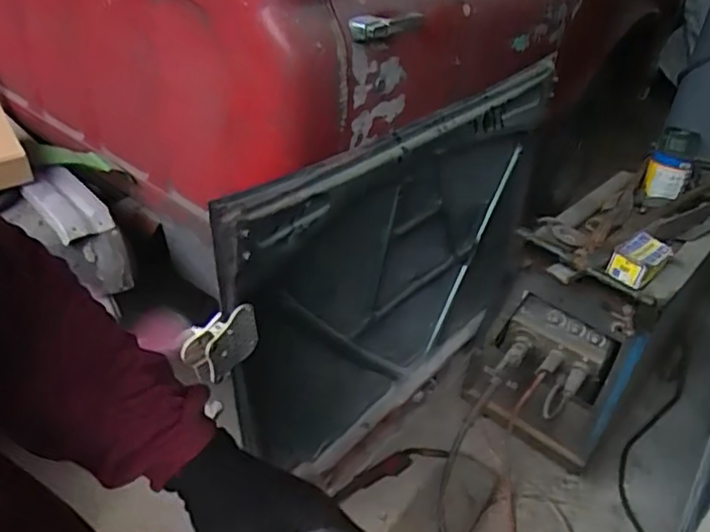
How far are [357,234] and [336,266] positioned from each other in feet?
0.268

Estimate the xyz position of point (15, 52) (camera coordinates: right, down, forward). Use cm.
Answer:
(-86.5, -54.5, 161.1)

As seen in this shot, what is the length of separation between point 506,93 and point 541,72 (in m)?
0.153

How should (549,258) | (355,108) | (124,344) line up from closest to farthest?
1. (124,344)
2. (355,108)
3. (549,258)

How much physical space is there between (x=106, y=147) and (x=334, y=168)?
0.701 meters

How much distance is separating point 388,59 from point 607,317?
754mm

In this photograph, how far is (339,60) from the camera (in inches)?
42.91

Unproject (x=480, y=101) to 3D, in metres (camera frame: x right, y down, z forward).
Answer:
(0.303, -0.395, 1.494)

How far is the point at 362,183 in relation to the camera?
4.134 feet

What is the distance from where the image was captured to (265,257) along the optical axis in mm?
1101

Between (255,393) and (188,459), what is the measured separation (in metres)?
0.763

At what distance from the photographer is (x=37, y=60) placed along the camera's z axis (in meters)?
1.575

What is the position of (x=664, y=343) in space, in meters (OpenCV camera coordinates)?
(1.014, 0.255, 2.027)

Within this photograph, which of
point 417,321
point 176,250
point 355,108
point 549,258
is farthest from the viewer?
point 417,321

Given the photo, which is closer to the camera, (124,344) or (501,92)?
(124,344)

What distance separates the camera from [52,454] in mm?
483

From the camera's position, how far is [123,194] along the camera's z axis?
1.556 metres

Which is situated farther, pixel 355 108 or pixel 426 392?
pixel 426 392

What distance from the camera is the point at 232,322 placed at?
109.3cm

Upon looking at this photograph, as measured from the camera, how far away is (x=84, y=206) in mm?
1275

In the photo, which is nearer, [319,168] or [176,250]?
[319,168]

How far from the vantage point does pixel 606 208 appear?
1.556 m

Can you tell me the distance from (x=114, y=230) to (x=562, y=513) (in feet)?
4.296
